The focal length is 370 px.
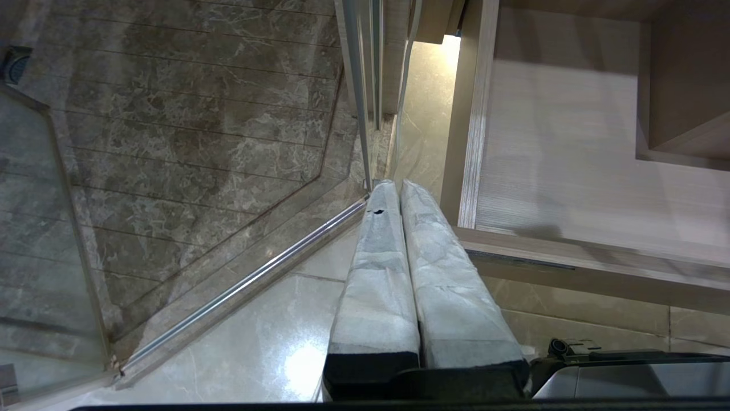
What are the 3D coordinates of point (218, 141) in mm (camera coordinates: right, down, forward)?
(-305, -140, 761)

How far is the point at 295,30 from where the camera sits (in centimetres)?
82.3

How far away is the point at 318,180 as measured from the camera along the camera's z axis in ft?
2.427

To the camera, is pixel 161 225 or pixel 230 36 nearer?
pixel 161 225

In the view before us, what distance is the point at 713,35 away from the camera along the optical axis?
16.42 inches

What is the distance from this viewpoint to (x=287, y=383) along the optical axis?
0.668 m

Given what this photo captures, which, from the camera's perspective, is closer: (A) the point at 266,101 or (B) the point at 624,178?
(B) the point at 624,178

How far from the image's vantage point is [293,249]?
27.38 inches

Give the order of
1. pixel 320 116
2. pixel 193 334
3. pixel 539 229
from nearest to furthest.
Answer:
1. pixel 539 229
2. pixel 193 334
3. pixel 320 116

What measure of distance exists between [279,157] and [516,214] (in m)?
0.475

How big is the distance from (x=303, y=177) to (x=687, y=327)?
31.24 inches

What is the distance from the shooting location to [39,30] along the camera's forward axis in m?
0.833

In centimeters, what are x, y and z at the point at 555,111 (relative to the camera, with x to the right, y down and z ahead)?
(26.5, -13.7, 51.4)

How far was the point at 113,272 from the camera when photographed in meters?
0.708

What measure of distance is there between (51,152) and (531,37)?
911mm

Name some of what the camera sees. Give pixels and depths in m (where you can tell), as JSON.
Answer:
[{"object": "marble floor", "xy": [171, 142], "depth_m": 0.763}, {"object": "glass partition rail", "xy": [246, 285]}]

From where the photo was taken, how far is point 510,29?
541 mm

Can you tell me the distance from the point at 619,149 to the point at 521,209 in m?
0.164
